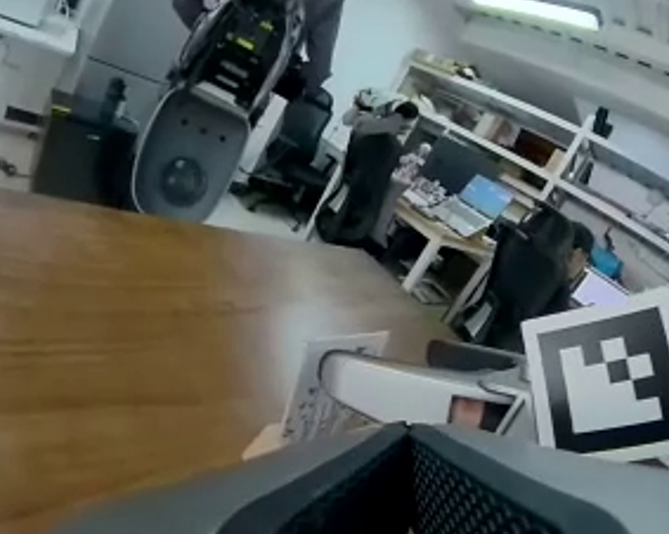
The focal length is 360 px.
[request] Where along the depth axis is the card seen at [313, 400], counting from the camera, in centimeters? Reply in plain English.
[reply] The distance between the lens and the card seen at [313, 400] is 27.8 centimeters.
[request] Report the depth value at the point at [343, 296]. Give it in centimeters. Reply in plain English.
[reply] The range from the camera to the point at [343, 296] is 68.3 centimeters.
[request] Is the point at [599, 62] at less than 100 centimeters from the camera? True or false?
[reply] false
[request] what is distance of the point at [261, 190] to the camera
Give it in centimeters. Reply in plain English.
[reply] Along the camera's viewing axis, the point at [261, 190] is 317.5 centimeters out.
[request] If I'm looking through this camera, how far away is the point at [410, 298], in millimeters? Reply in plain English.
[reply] Seen from the camera, the point at [410, 298] lies at a depth of 840 millimeters.
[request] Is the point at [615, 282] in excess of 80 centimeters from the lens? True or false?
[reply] true
